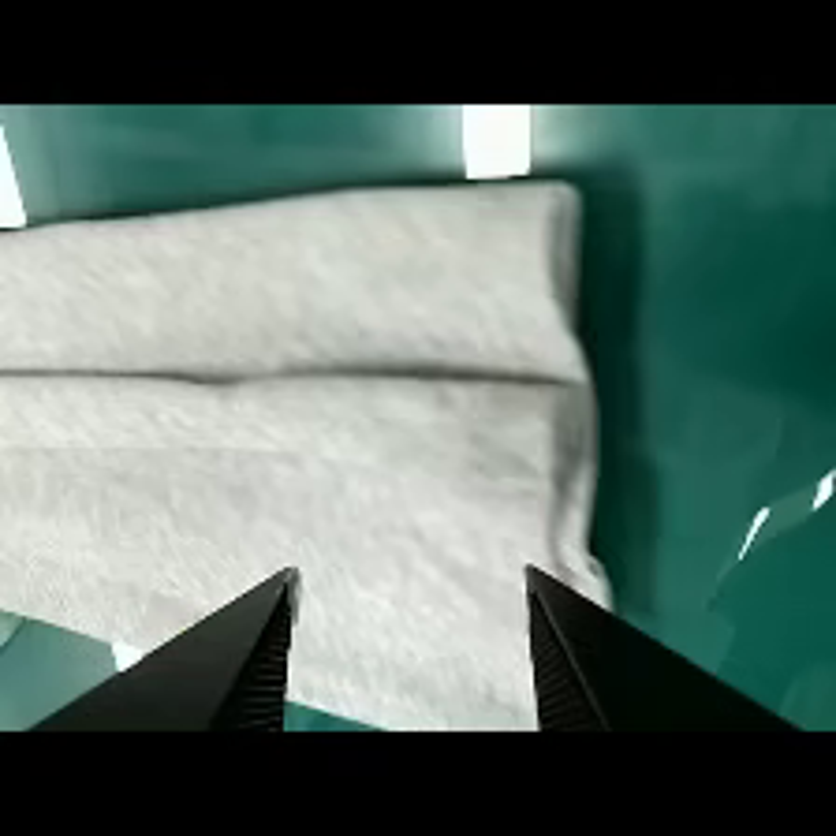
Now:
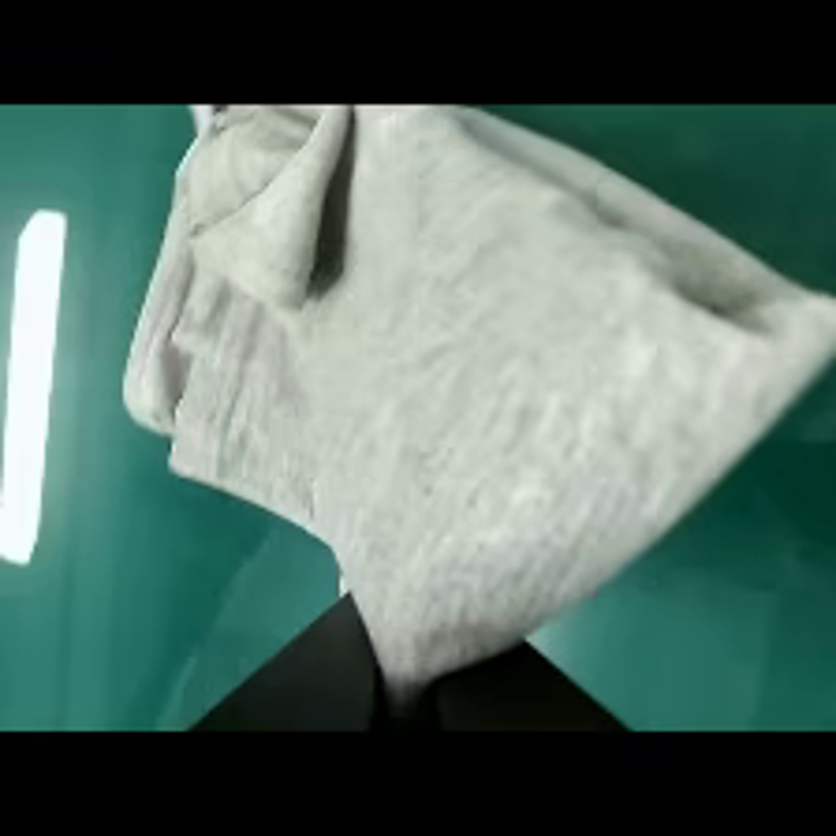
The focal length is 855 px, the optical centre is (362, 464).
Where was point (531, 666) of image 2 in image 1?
on the gripper
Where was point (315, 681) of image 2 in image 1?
on the gripper
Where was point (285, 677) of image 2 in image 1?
on the gripper
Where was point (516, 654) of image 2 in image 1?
on the gripper
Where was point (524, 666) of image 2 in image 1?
on the gripper
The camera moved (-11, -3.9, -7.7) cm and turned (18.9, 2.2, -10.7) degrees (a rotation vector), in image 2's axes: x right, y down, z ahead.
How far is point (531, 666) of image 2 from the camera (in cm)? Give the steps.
Match in image 1: it moves with the camera, so can't triangulate
Estimated depth ≈ 12.0 cm
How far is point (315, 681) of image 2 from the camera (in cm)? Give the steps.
Match in image 1: it moves with the camera, so can't triangulate
Estimated depth ≈ 11.6 cm
